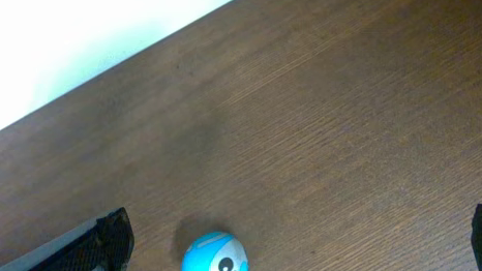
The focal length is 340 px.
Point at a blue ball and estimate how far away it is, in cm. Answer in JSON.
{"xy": [216, 265], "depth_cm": 28.1}
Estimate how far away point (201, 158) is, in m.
0.384
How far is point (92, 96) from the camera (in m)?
0.448
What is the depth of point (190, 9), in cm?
45.5
